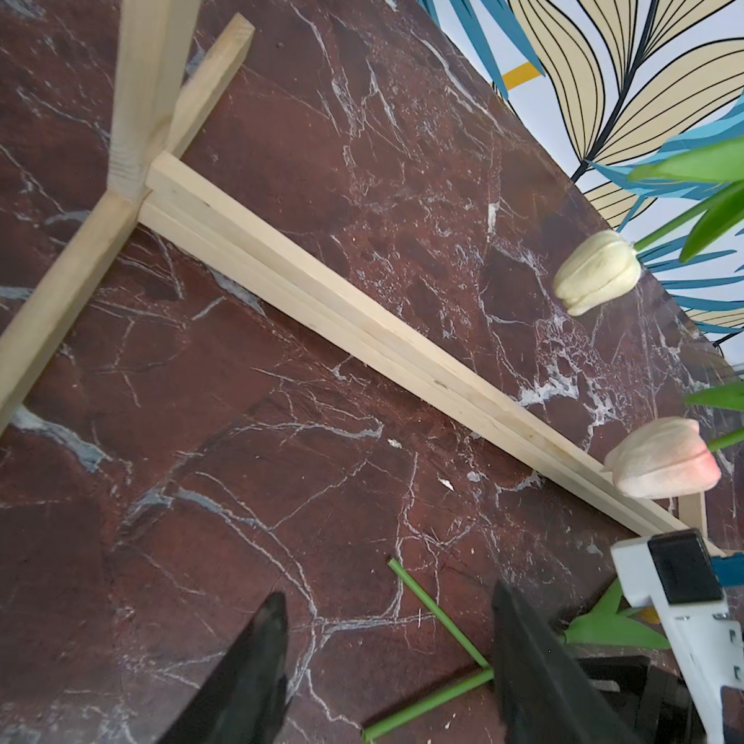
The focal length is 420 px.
What forward distance along the gripper's pointing direction separates the fingertips from the stem at pixel (396,566)? (in m)
0.113 m
Looking at the image, how far left or right of the fingertips is the stem at pixel (396,566)? (in m)
right 0.002 m
